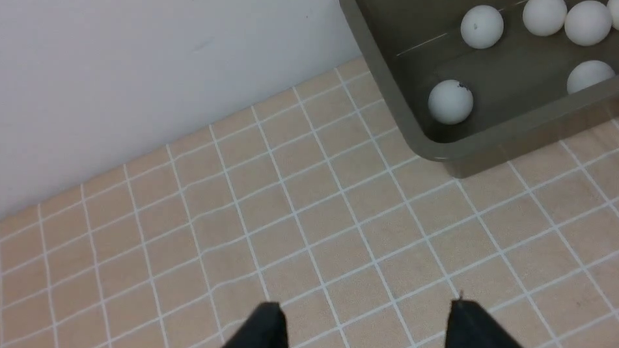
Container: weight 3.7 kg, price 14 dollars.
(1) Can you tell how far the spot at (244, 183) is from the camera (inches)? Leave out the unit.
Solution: 22.5
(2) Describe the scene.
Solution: A dark, open container holding several white balls sits on a surface of beige square tiles with pale grout. A plain whitish surface is behind the tiles at the upper left. Two dark, blurry gripper tips show at the bottom edge.
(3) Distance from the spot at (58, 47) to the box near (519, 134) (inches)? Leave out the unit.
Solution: 15.0
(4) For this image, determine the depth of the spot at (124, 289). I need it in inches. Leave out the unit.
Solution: 21.4
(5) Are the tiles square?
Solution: Yes, the tiles are square.
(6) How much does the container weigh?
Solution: The container weighs 3.7 kg.
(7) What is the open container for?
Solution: It is normally used to hold and store loose items.
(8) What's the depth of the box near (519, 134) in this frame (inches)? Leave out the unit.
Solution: 16.4
